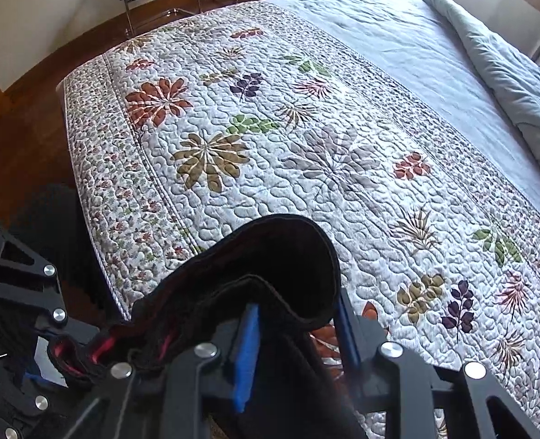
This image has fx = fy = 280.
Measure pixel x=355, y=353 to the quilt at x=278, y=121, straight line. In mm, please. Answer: 516 mm
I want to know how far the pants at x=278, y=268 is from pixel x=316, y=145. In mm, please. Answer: 425 mm
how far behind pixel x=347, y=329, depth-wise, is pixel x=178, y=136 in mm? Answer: 424 mm
